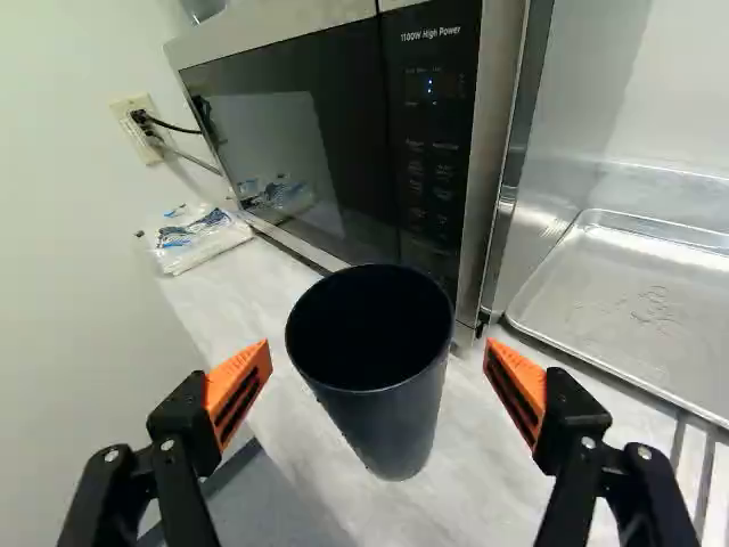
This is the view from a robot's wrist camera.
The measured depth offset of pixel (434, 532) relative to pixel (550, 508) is 109 mm.
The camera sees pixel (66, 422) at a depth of 605 mm.
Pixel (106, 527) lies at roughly 79 mm from the camera.
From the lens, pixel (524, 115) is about 147 mm away.
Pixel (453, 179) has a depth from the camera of 183 mm.
